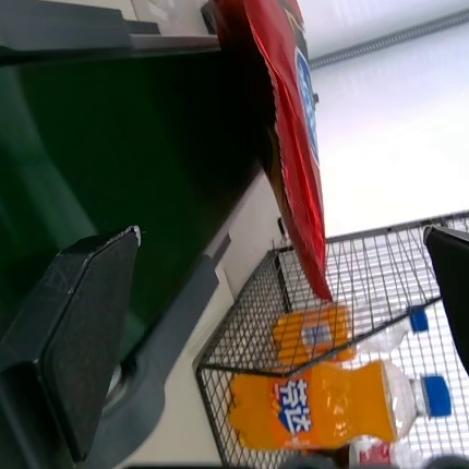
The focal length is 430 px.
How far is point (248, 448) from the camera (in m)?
0.353
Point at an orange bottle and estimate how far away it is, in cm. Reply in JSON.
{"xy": [327, 406], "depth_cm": 31.2}
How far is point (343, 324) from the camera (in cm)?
39.8
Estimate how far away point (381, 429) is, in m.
0.310
